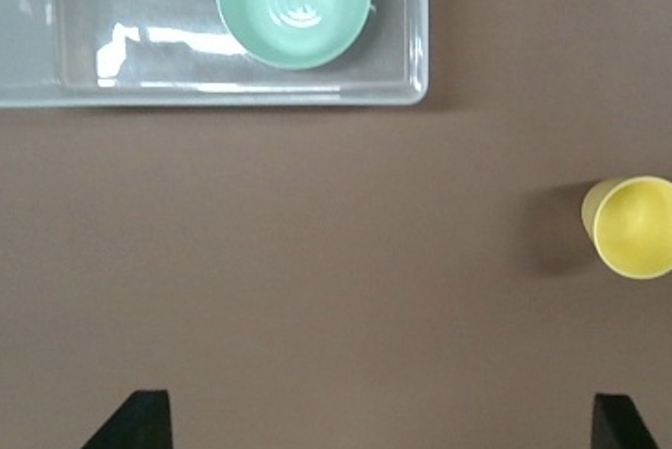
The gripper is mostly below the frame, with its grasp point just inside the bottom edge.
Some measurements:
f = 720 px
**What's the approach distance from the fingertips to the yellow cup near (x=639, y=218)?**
Estimated 41.0 centimeters.

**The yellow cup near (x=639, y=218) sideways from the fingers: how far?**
Maybe 18.0 centimeters to the right.

